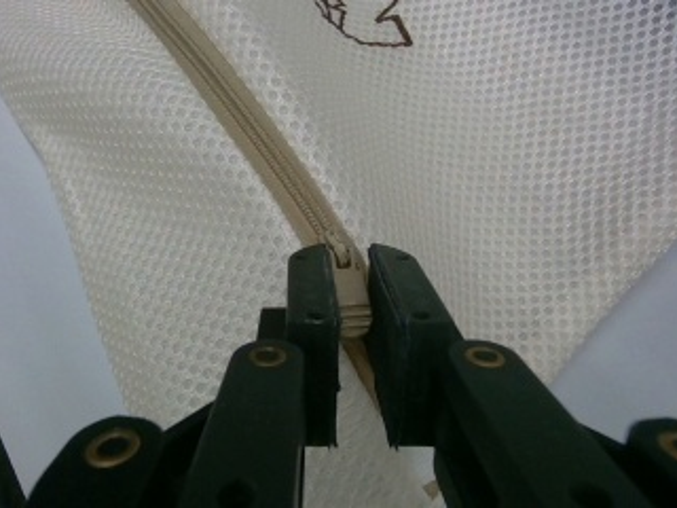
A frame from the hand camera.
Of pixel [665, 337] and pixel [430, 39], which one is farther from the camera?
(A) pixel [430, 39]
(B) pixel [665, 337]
A
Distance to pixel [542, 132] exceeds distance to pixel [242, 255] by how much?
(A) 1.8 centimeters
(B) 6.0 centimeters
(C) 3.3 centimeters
B
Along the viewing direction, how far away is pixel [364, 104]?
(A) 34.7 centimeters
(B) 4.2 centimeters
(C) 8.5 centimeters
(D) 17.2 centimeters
D
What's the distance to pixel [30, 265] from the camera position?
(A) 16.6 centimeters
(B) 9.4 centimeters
A
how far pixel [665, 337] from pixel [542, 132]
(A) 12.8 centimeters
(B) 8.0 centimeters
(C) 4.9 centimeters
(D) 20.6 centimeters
B
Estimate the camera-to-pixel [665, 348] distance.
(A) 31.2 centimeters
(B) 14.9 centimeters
B
